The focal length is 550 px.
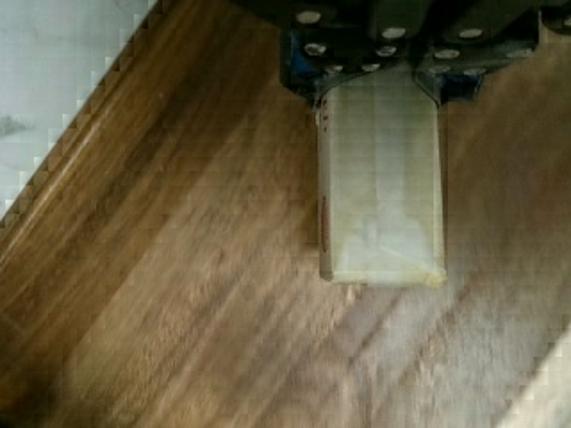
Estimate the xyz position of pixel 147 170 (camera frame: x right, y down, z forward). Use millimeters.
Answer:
(-65, -20, 255)

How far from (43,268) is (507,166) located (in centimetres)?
21.4

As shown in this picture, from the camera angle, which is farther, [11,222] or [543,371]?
[11,222]

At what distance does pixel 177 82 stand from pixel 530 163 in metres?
0.161

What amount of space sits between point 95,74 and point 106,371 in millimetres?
148

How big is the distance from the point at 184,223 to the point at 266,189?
41mm

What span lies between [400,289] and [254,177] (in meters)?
0.081

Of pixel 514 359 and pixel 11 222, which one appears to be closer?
pixel 514 359

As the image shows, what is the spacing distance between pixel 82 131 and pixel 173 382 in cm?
12.6

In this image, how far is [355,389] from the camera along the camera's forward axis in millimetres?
236

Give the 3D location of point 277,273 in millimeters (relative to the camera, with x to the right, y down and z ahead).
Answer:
(-4, 27, 245)

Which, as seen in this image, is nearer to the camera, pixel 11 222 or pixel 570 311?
pixel 570 311

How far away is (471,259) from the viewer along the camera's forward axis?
237mm

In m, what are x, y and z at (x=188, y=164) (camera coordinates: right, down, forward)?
(-0.045, -0.023, 0.254)

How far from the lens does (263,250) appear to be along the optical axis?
24.7 centimetres

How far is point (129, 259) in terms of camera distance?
9.93 inches

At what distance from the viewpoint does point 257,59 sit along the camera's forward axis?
0.254 meters

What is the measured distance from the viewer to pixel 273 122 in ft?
0.825

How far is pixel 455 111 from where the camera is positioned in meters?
0.244

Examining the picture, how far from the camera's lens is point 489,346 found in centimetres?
23.2

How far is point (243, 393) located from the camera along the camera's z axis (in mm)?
241
